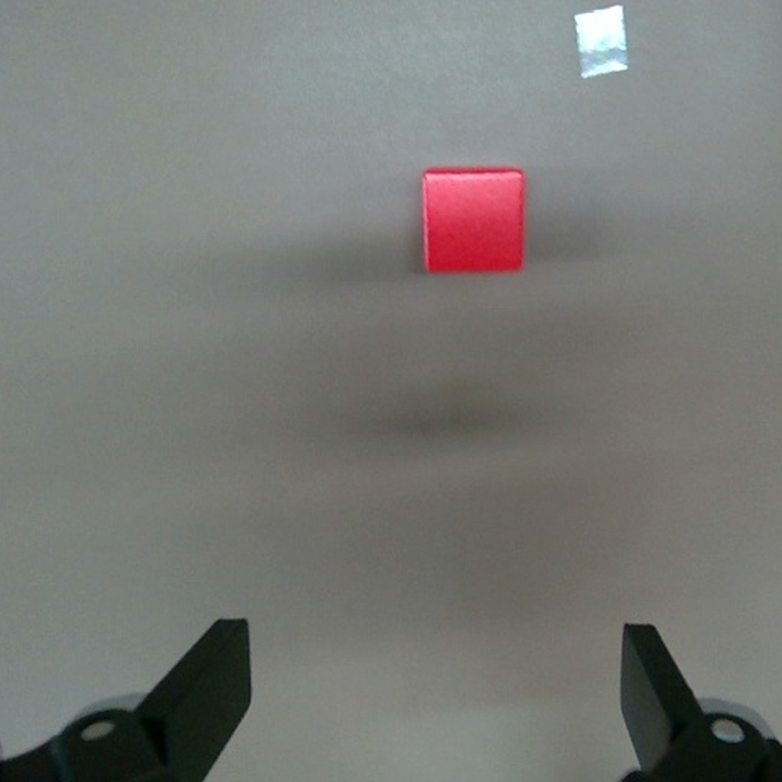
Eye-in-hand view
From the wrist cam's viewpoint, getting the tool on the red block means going up.
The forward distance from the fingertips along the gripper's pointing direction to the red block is 0.15 meters.
